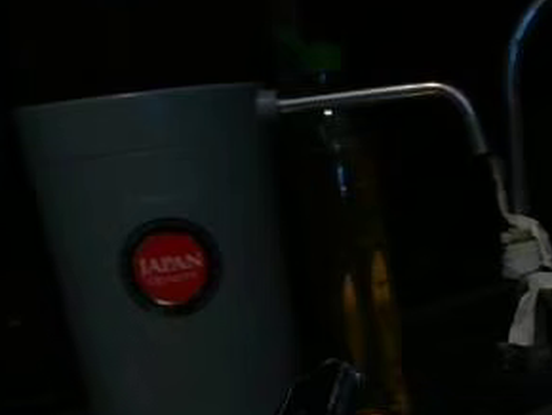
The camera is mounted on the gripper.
What depth does the camera see the point at [61, 219] at? Give it in inches. Digits only. -> 16.5
distance camera the point at [172, 303]
Give it in inches. Digits only. -> 16.1
The point at [328, 111] closer than the point at [67, 124]? True or false? -> False.
which is nearer, the point at [337, 79] or the point at [231, 197] -> point at [231, 197]
Please report the distance between the lens and the point at [332, 282]. Give it in inches. Digits only. -> 20.8
